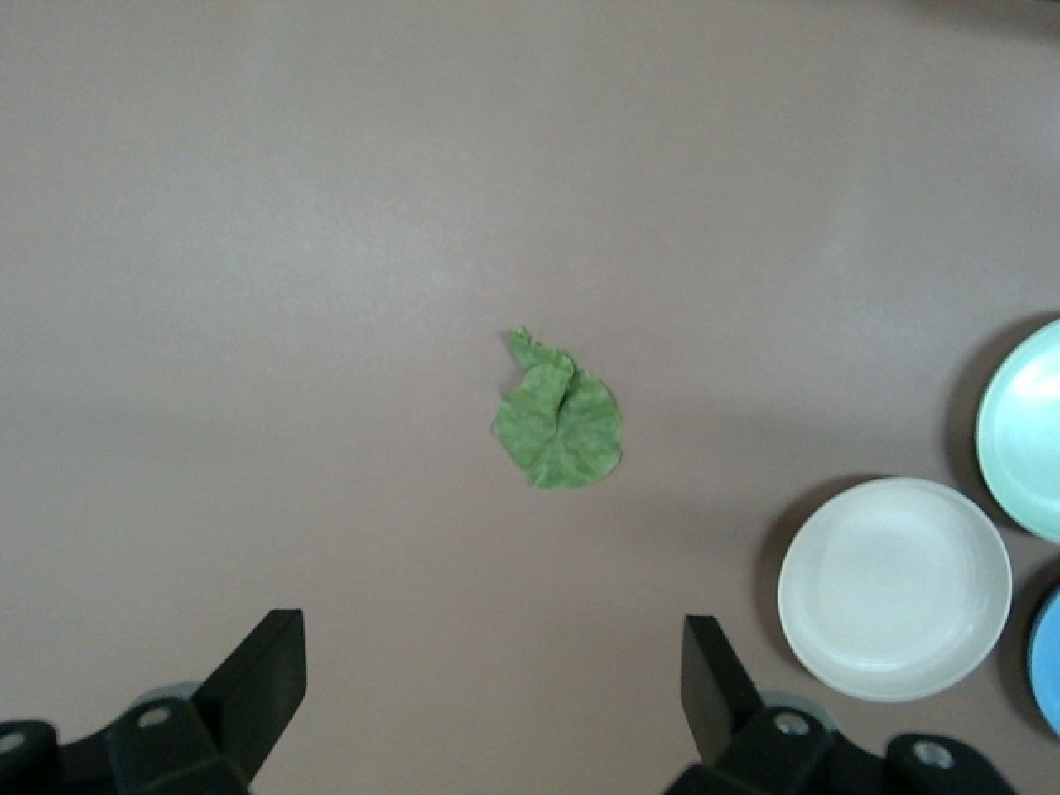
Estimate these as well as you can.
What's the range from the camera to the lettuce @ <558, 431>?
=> About 56.5 centimetres
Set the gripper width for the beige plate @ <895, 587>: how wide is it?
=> About 20.1 centimetres
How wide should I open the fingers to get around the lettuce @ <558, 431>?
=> About 10.4 centimetres
